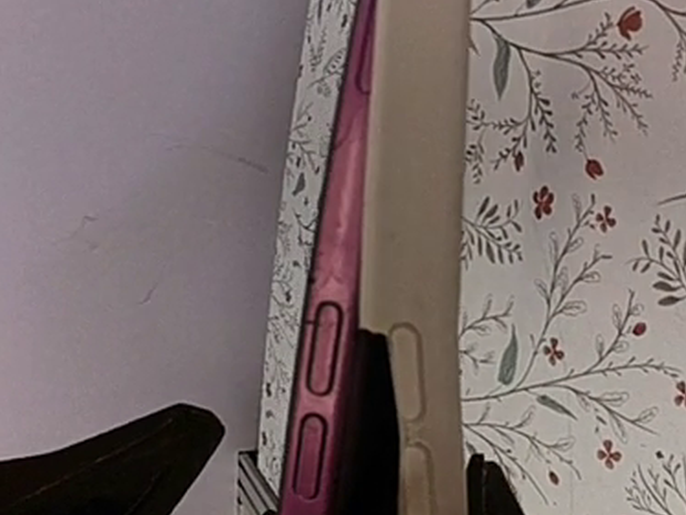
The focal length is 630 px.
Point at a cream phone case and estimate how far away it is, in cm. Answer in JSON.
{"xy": [411, 272], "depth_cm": 7.2}
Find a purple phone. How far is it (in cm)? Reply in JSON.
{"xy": [325, 409], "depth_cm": 7.1}
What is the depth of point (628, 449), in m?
0.26
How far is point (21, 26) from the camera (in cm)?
55.0
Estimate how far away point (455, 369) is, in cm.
7.2
